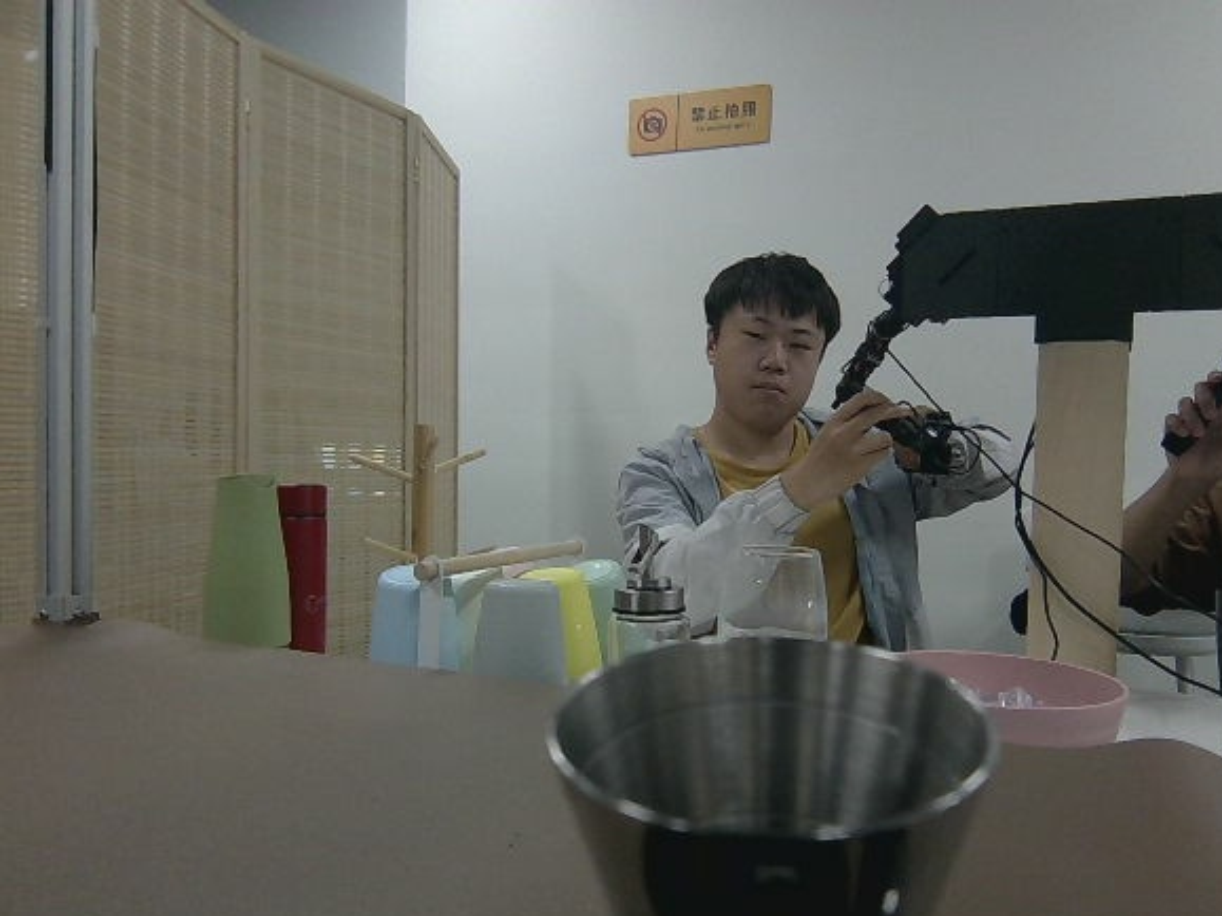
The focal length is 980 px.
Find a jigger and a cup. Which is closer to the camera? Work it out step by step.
Jigger: pixel (771, 792), depth: about 26.1 cm
Cup: pixel (775, 581), depth: about 65.9 cm
Comparison: 26.1 < 65.9
Answer: jigger
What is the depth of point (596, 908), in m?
0.334
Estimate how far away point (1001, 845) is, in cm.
39.7
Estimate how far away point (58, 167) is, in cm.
79.0
